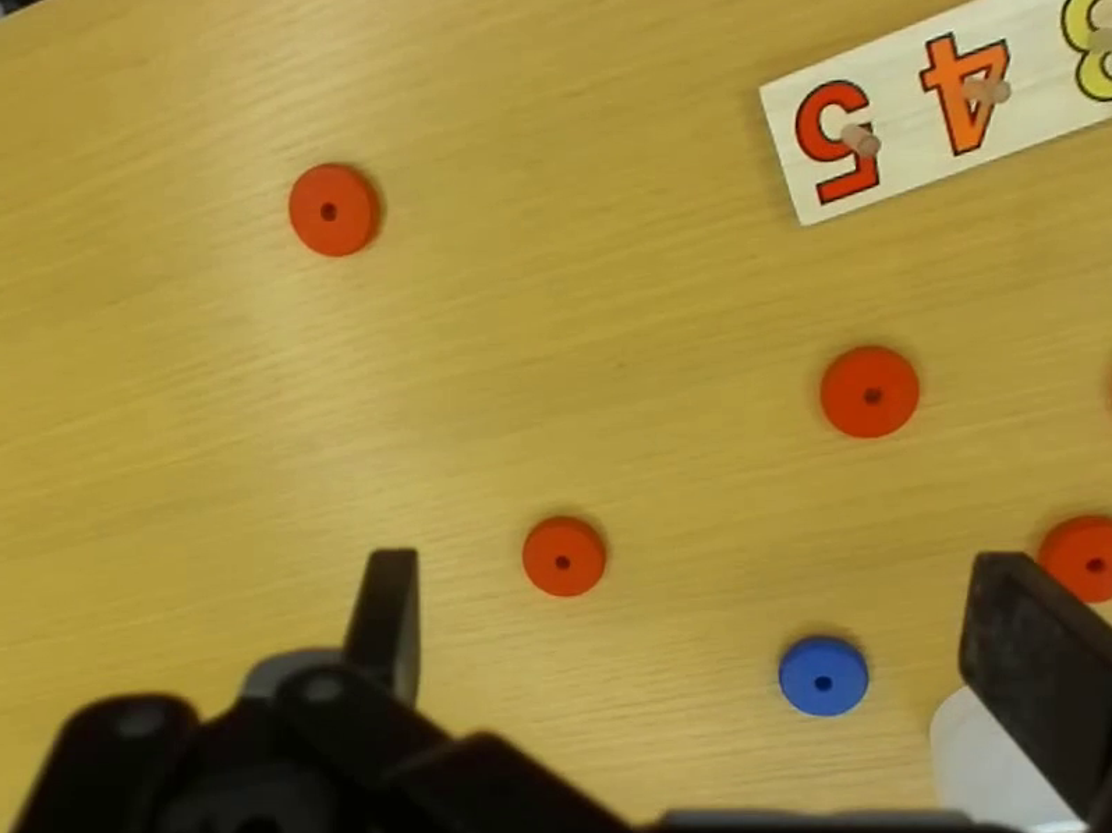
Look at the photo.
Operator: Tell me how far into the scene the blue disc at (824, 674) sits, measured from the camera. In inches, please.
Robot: Maybe 18.0in.
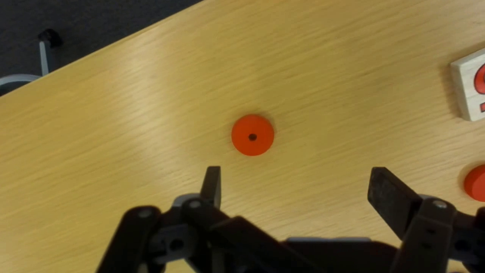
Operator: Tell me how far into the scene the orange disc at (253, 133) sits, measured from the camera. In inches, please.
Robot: Maybe 9.4in.
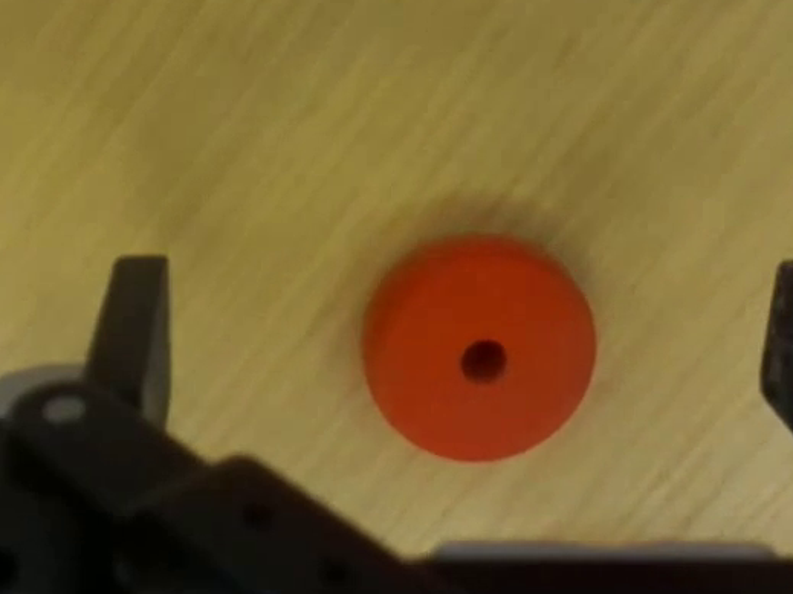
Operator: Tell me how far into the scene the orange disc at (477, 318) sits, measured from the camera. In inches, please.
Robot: Maybe 6.9in.
